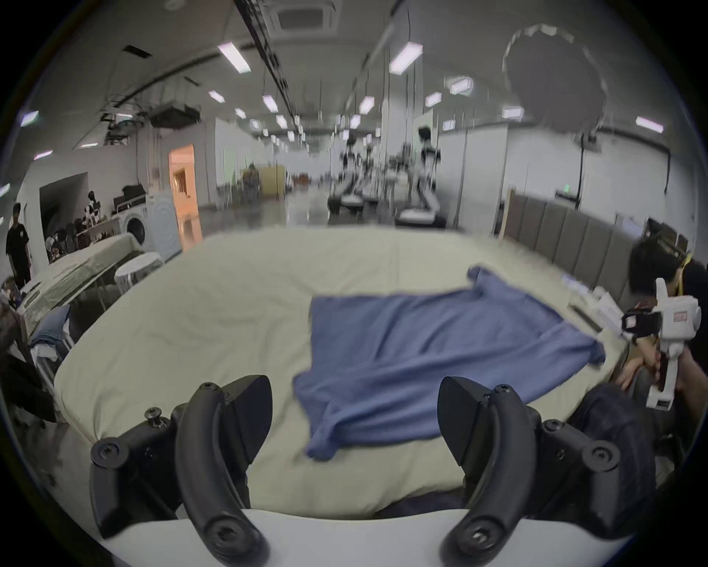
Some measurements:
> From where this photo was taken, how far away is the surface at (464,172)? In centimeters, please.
~301.5 cm
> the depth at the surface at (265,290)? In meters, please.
~0.509 m
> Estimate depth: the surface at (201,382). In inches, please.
~9.8 in
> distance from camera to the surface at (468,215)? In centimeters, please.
~313.6 cm
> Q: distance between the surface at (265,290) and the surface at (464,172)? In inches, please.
~151.7 in
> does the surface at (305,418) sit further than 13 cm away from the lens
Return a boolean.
true
